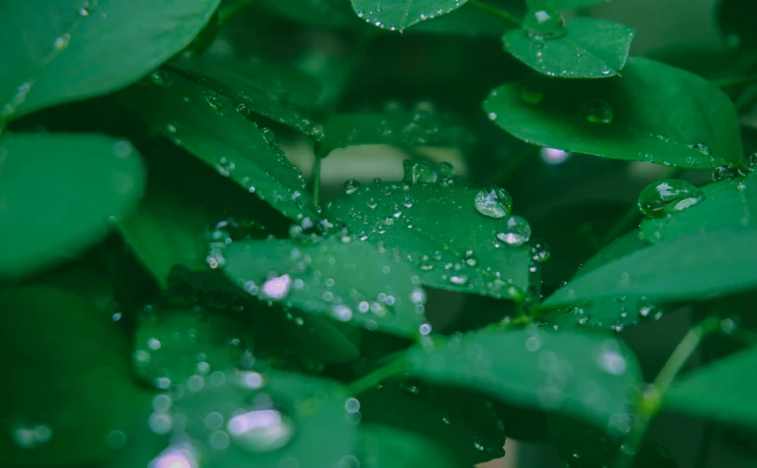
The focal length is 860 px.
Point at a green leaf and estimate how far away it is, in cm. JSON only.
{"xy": [632, 113], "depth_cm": 9.2}
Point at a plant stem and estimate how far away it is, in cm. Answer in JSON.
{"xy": [377, 377], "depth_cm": 7.0}
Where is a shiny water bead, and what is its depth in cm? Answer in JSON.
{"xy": [668, 197], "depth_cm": 8.8}
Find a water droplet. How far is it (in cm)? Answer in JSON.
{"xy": [260, 430], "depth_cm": 6.1}
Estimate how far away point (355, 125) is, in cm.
10.6
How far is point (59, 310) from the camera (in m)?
0.067
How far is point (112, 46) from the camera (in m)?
0.074
